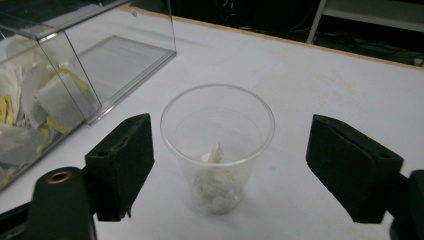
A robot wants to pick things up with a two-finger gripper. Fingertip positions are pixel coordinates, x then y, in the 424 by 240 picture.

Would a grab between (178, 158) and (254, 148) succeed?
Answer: No

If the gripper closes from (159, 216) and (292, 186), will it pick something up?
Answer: No

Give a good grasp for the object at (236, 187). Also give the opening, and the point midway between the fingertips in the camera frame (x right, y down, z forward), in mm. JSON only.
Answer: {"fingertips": [[156, 143], [277, 144]], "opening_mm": 90, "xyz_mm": [4, 18, 161]}

